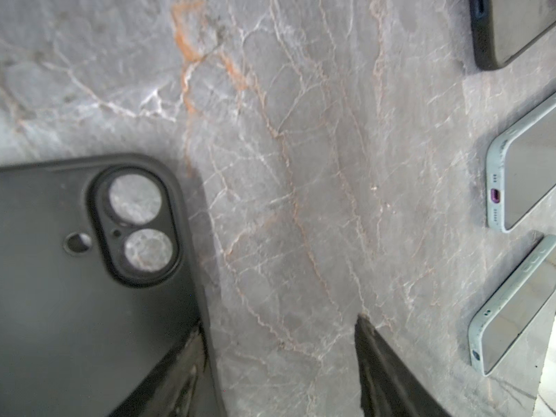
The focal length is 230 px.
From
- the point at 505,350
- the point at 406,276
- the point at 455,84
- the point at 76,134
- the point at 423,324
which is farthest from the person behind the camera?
the point at 505,350

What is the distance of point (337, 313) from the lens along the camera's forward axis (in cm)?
13.6

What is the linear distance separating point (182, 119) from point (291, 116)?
42 mm

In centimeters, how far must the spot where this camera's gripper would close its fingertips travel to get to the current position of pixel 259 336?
2.3

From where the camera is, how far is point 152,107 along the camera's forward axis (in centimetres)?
7.5

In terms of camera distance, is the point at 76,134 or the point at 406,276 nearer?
the point at 76,134

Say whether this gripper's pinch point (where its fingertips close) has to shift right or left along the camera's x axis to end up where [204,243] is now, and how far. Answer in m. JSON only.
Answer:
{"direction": "left", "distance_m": 0.028}

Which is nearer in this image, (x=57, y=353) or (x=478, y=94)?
(x=57, y=353)

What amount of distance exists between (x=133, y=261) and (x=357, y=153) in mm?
104

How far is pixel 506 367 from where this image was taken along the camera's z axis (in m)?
0.29

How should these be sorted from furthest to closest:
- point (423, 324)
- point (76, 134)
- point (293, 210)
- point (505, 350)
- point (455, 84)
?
point (505, 350), point (423, 324), point (455, 84), point (293, 210), point (76, 134)

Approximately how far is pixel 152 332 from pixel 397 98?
0.15 metres

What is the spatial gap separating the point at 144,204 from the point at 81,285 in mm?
30

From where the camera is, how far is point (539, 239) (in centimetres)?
24.8

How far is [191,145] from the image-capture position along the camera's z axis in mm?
82

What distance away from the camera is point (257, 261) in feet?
0.34

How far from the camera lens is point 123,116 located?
0.237 ft

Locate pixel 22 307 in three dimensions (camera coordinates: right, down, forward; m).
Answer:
(-0.076, 0.027, 0.071)

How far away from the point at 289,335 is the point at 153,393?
2.91 inches

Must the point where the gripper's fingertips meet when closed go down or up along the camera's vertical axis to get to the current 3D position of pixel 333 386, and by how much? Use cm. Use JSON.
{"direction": "down", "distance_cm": 5.6}

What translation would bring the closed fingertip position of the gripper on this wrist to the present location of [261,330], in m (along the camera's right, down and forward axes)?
(-0.007, 0.007, 0.019)

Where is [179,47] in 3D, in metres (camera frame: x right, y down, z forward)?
(-0.031, -0.048, 0.074)

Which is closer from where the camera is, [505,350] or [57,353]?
[57,353]

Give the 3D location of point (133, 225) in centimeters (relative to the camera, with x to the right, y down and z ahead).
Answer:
(-4.8, 0.5, 8.0)

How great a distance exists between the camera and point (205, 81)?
0.261ft

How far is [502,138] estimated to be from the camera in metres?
0.16

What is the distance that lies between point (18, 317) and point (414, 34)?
0.19 m
